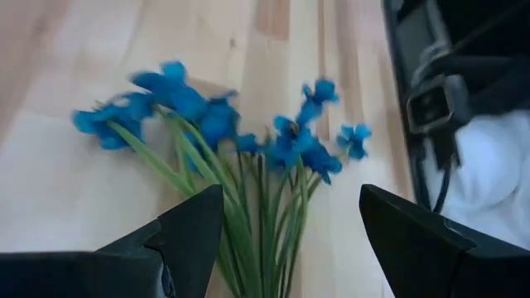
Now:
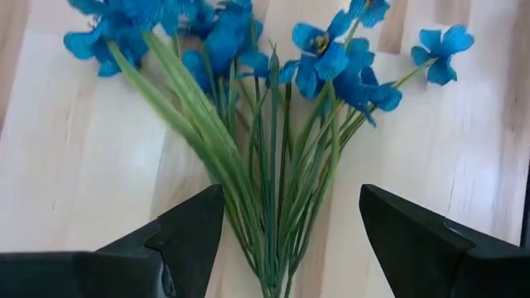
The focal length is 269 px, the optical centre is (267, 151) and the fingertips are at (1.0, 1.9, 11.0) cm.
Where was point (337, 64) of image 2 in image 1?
[307, 140]
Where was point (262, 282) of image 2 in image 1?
out of view
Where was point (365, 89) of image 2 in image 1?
[322, 158]
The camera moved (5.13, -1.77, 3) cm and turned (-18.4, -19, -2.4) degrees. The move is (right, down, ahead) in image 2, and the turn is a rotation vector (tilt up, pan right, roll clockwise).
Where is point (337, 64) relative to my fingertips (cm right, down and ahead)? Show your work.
Same point in image 1: (307, 140)
Lens distortion: small
With the camera's turn undone = (307, 140) rotated by (18.4, 19, 2.4) degrees = (417, 45)
Shift in x = 417 − 337 = 80 px
Pixels from centre = 417 − 267 = 150 px
Depth = (focal length × move right − pixels from centre × move ahead) / shift = (269 × 5.13 − 150 × 3) / 80 = (1379.97 − 450) / 80 = 929.97 / 80 = 11.6 cm
Right of the camera = (x − centre x) × depth / focal length = (337 − 267) × 11.6 / 269 = 3.0 cm
Down from the camera = (y − centre y) × depth / focal length = (64 − 151) × 11.6 / 269 = -3.8 cm
Offset = (right, down, depth) − fingertips = (3.0, -3.8, 11.6) − (1.0, 1.9, 11.0) = (2.0, -5.7, 0.6) cm
Would the fingertips close on that exact spot? no
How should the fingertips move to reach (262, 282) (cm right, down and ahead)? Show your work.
Same point in image 1: out of view, so can't triangulate
Depth ≈ 14.4 cm
Right of the camera = (x − centre x) × depth / focal length = (262 − 267) × 14.4 / 269 = -0.3 cm
Down from the camera = (y − centre y) × depth / focal length = (282 − 151) × 14.4 / 269 = 7.0 cm
Offset = (right, down, depth) − fingertips = (-0.3, 7.0, 14.4) − (1.0, 1.9, 11.0) = (-1.3, 5.1, 3.4) cm
Would the fingertips close on that exact spot? no
